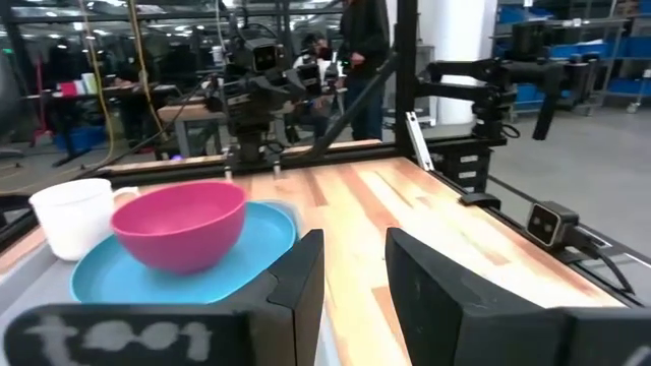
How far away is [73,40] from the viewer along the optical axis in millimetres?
3516

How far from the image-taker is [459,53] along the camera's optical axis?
3.125 metres

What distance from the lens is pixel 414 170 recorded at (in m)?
0.702

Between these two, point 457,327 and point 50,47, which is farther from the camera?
point 50,47

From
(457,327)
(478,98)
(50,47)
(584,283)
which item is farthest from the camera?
(50,47)

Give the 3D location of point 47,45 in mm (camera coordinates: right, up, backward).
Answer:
(-3020, 1516, -3507)

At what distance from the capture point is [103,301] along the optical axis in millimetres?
341

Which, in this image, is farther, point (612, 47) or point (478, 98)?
point (612, 47)

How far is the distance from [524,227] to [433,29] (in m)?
3.206

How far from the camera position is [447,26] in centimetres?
307.8

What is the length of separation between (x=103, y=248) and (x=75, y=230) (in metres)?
0.039

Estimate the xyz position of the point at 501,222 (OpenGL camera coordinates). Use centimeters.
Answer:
(25.1, -5.2, -47.2)

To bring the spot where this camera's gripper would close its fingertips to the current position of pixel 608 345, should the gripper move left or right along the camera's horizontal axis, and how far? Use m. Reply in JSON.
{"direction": "right", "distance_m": 0.022}

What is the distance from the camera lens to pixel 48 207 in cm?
38.6

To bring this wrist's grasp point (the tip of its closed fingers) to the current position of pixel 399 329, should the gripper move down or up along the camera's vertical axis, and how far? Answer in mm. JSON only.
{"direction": "down", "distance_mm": 109}

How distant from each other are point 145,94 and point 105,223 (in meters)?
3.576

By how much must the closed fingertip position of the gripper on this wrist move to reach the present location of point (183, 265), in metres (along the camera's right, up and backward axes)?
(-0.160, -0.064, -0.231)

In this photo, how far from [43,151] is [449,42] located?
15.719ft

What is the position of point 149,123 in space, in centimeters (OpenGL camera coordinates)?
(-198.1, 69.3, -362.2)

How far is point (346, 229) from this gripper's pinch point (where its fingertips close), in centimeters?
37.1

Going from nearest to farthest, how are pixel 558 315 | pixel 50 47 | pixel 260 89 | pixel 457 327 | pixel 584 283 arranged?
pixel 558 315, pixel 457 327, pixel 584 283, pixel 260 89, pixel 50 47

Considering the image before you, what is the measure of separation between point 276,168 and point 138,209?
1.155ft

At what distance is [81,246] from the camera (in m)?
0.415

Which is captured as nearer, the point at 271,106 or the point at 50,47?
the point at 271,106

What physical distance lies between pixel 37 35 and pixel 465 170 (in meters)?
4.611

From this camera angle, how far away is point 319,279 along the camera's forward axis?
0.280ft

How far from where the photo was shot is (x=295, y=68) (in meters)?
0.579
